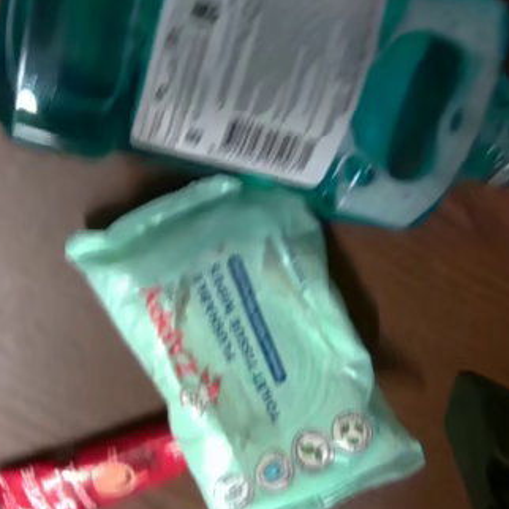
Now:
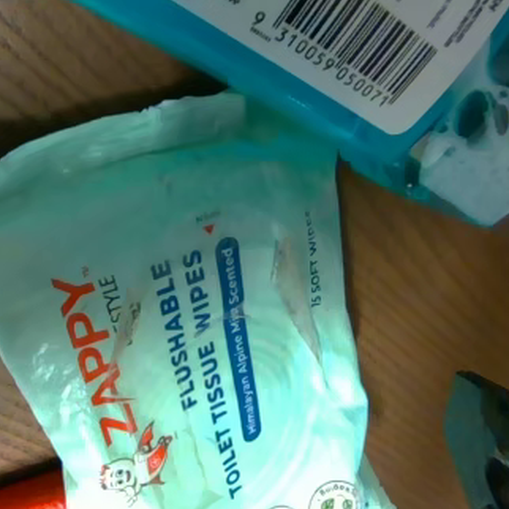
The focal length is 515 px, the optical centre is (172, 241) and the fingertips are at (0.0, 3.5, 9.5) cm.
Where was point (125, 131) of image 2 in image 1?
[171, 203]
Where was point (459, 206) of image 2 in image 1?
[370, 218]
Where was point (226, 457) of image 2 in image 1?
[263, 391]
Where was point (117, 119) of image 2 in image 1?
[166, 196]
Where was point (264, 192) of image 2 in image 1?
[253, 227]
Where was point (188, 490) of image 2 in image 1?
[239, 412]
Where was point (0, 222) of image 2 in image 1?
[111, 260]
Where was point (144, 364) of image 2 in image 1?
[197, 331]
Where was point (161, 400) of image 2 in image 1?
[211, 352]
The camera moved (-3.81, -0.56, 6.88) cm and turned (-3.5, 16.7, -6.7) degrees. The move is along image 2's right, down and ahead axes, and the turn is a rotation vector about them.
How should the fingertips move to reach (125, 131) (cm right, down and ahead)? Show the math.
Match in image 1: (171, 203)
Lens distortion: small
Without the rotation = (171, 203) rotated by (3.5, -16.7, 6.7) degrees = (23, 160)
Parallax in x = 23 − 125 = -102 px
Pixels from centre = 23 − 172 = -149 px
Depth = (focal length × move right − pixels from centre × move ahead) ÷ parallax = (515 × (-3.81) − (-149) × 6.88) ÷ (-102) = (-1962.15 − (-1025.12)) ÷ (-102) = -937.03 ÷ (-102) = 9.2 cm
Right of the camera = (x − centre x) × depth ÷ focal length = (125 − 172) × 9.2 ÷ 515 = -0.8 cm
Down from the camera = (y − centre y) × depth ÷ focal length = (131 − 241) × 9.2 ÷ 515 = -2.0 cm
From the fingertips = (right, down, depth) − fingertips = (-0.8, -2.0, 9.2) − (0.0, 3.5, 9.5) = (-0.8, -5.5, -0.3) cm
Would closing now pinch that exact spot? no
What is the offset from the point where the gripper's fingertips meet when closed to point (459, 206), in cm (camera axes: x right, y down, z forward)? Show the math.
Match in image 1: (370, 218)
Lens distortion: small
Without the rotation = (370, 218) rotated by (3.5, -16.7, 6.7) degrees = (215, 202)
Parallax in x = 215 − 459 = -244 px
Pixels from centre = 215 − 172 = 43 px
Depth = (focal length × move right − pixels from centre × move ahead) ÷ parallax = (515 × (-3.81) − 43 × 6.88) ÷ (-244) = (-1962.15 − 295.84) ÷ (-244) = -2257.99 ÷ (-244) = 9.3 cm
Right of the camera = (x − centre x) × depth ÷ focal length = (459 − 172) × 9.3 ÷ 515 = 5.2 cm
Down from the camera = (y − centre y) × depth ÷ focal length = (206 − 241) × 9.3 ÷ 515 = -0.6 cm
From the fingertips = (right, down, depth) − fingertips = (5.2, -0.6, 9.3) − (0.0, 3.5, 9.5) = (5.2, -4.1, -0.2) cm
Would closing now pinch that exact spot? no
